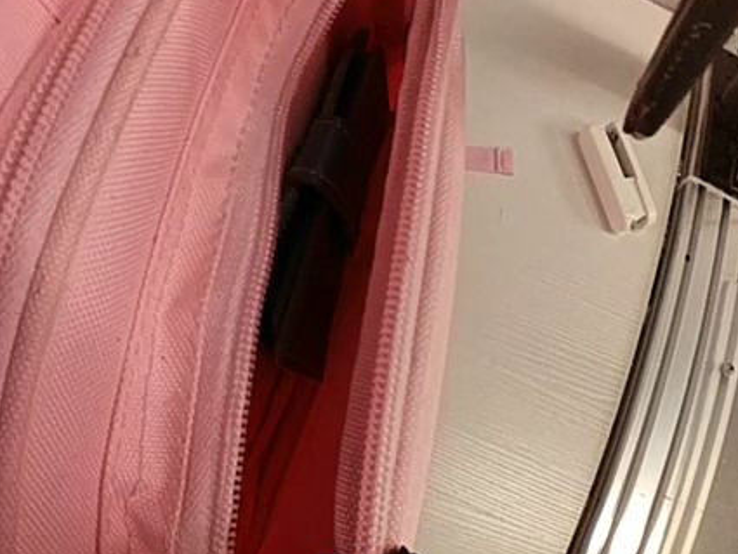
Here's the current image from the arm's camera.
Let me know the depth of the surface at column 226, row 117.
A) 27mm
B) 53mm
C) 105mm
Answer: C) 105mm
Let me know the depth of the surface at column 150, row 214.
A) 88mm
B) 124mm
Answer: A) 88mm
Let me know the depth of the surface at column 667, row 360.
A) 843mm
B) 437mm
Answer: B) 437mm
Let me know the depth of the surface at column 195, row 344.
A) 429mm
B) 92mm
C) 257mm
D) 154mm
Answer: B) 92mm
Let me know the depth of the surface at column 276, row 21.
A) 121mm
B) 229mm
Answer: A) 121mm
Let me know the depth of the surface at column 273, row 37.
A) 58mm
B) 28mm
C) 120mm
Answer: C) 120mm
